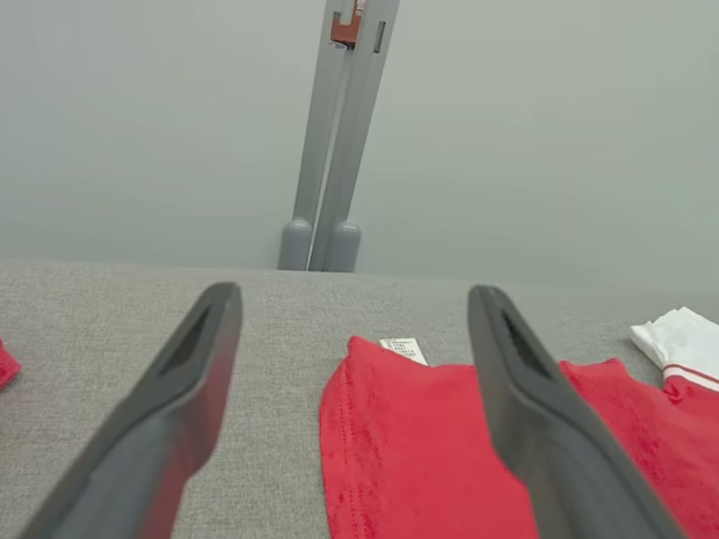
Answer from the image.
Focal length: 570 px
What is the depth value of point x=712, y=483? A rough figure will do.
312 millimeters
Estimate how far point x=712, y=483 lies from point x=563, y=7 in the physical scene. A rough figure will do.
563 millimeters
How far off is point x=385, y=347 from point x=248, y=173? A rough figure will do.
426 millimeters
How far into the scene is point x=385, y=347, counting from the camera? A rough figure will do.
339 millimeters
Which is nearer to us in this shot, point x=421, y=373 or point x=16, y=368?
Point x=16, y=368
